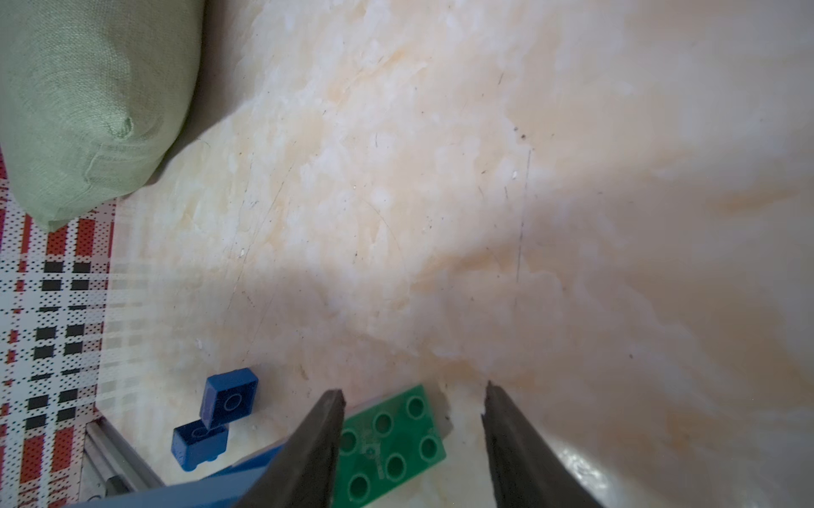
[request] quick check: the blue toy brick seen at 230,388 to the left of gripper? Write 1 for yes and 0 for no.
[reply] 1
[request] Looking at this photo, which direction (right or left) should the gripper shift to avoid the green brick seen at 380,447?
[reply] right
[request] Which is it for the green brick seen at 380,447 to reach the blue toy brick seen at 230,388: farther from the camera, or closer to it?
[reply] farther
